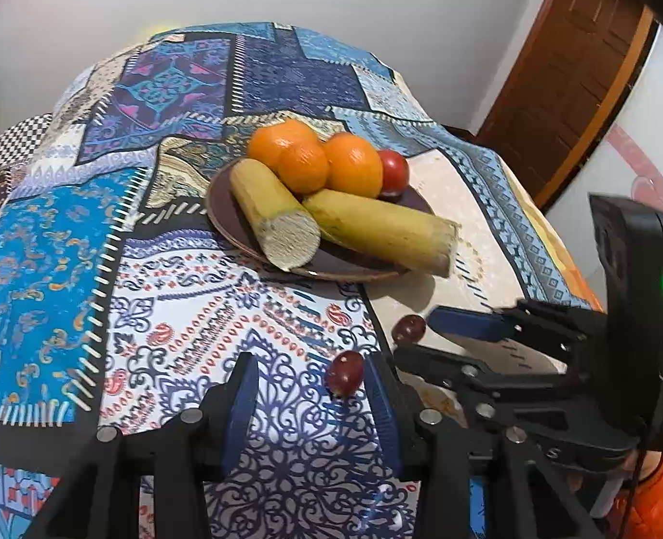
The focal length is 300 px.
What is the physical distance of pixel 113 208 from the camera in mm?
198

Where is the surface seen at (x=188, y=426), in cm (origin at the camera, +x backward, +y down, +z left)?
(-6.5, 4.2, 3.8)

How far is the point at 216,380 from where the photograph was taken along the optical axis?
0.441ft

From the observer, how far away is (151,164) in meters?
0.25

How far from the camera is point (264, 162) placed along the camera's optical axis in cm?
23.5

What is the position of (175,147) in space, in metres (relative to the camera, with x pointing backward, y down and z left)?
(-0.268, -0.133, 0.165)

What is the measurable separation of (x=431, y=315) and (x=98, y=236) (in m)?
0.26

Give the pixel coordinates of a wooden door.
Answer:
[568, 84]

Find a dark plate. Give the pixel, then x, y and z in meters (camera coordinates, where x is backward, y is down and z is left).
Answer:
[235, 217], at (-0.204, -0.038, 0.069)

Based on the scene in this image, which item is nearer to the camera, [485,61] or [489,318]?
[489,318]

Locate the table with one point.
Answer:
(37,263)

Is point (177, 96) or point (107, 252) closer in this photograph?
point (107, 252)

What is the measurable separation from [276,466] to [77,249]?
0.21 meters

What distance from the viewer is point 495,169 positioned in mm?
327

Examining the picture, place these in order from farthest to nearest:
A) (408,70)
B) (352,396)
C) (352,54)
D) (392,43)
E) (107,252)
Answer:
(408,70), (392,43), (352,54), (107,252), (352,396)

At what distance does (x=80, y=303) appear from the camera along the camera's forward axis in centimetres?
14.0

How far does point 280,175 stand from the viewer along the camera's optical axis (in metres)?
0.20

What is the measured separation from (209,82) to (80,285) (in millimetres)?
343

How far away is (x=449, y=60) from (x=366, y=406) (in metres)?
2.03

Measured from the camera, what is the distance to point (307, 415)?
133 millimetres
